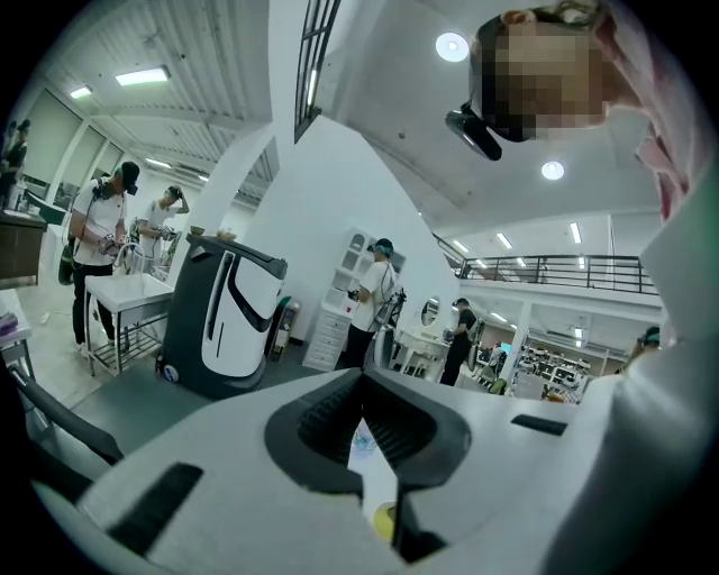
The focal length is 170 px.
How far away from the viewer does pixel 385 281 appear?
145.7 cm

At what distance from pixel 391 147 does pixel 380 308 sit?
563.3 cm

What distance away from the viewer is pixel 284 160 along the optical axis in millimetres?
1980

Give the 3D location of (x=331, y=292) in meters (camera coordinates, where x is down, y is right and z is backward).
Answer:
(0.092, -0.349, -2.173)

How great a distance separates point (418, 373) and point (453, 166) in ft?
19.065

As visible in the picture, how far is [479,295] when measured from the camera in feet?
14.644

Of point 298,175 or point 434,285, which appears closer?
point 298,175

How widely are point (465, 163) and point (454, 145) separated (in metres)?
0.689

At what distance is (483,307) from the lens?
5493mm

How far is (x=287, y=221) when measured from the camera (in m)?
2.103

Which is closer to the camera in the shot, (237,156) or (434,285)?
(237,156)

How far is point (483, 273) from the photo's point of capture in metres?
5.286

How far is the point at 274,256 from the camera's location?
6.833 feet

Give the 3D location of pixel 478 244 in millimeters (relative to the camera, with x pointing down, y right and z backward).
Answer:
(-1885, 5435, -6686)

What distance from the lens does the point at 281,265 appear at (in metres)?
1.111

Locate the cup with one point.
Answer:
(384,521)

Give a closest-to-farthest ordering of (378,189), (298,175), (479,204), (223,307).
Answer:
1. (223,307)
2. (298,175)
3. (378,189)
4. (479,204)

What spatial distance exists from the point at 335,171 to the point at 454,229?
6.067 meters
